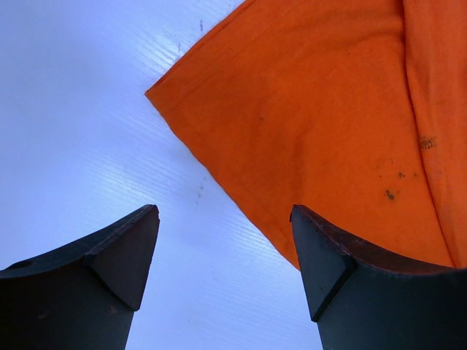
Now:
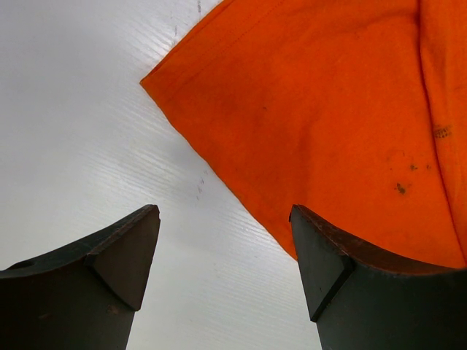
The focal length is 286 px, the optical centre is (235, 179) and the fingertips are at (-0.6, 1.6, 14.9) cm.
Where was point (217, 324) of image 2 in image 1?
[213, 325]
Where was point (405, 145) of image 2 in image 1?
[393, 154]
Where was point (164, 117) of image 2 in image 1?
[167, 126]
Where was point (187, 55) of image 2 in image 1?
[189, 69]
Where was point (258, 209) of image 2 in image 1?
[254, 213]
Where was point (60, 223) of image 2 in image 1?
[65, 225]
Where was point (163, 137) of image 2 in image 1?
[165, 145]
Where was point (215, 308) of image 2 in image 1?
[212, 309]
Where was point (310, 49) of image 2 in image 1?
[304, 64]
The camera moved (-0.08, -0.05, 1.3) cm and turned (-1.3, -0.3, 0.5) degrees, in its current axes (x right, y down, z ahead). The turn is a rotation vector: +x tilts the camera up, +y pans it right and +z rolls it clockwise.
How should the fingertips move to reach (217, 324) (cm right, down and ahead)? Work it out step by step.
Match in image 1: (213, 325)
Lens distortion: small
With the camera's turn undone = (213, 325) rotated by (1.3, 0.3, -0.5) degrees = (216, 317)
Disparity in y = 317 − 324 = -7 px, too small to triangulate
Depth by eye ≈ 27.3 cm
Right of the camera ≈ -1.8 cm
Down from the camera ≈ 14.0 cm
From the fingertips = (right, down, depth) − fingertips = (-1.8, 14.0, 27.3) − (-0.6, 1.6, 14.9) = (-1.2, 12.4, 12.4) cm
Between the fingers? no
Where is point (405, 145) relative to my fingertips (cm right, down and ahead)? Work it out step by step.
Match in image 1: (393, 154)
Lens distortion: small
With the camera's turn undone = (393, 154) rotated by (1.3, 0.3, -0.5) degrees = (395, 146)
Disparity in x = 395 − 405 = -10 px
Pixels from centre = 395 − 235 = 160 px
Depth = (focal length × move right − pixels from centre × move ahead) / disparity = (286 × (-0.08) − 160 × 1.3) / (-10) = (-22.88 − 208) / (-10) = -230.88 / (-10) = 23.1 cm
Right of the camera ≈ 13.9 cm
Down from the camera ≈ -2.7 cm
From the fingertips = (right, down, depth) − fingertips = (13.9, -2.7, 23.1) − (-0.6, 1.6, 14.9) = (14.5, -4.3, 8.2) cm
Between the fingers? no
